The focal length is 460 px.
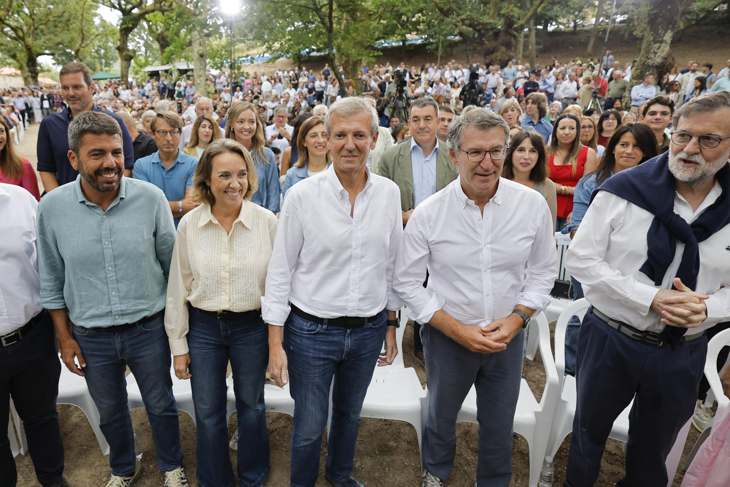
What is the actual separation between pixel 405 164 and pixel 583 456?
2637 mm

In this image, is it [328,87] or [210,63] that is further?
[328,87]

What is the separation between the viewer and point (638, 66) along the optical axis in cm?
1370

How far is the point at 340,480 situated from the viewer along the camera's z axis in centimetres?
276

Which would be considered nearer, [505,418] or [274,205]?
[505,418]

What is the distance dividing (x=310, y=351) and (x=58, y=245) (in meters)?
1.36

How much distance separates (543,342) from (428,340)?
2.99ft

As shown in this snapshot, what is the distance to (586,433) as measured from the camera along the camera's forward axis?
2506mm

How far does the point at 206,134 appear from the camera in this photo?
4693 mm

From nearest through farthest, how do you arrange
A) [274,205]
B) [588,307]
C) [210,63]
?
[588,307]
[274,205]
[210,63]

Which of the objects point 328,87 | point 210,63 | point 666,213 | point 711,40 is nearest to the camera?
point 666,213

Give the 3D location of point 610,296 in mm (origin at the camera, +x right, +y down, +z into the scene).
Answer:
(1168, 256, 2255)

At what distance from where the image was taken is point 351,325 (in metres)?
2.29

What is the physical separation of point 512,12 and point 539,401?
90.0 feet

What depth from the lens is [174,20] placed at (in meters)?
9.55

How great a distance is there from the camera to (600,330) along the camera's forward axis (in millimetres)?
2379

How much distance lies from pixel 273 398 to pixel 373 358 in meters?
0.87

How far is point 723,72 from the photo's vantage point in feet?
42.0

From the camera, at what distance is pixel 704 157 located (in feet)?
6.87

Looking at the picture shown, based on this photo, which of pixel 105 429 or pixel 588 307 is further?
pixel 588 307

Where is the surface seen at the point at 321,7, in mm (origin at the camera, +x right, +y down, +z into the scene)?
(-839, -4456, 8793)

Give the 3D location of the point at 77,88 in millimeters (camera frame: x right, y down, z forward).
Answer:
(-2269, -1221, 3536)

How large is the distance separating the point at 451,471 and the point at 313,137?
112 inches
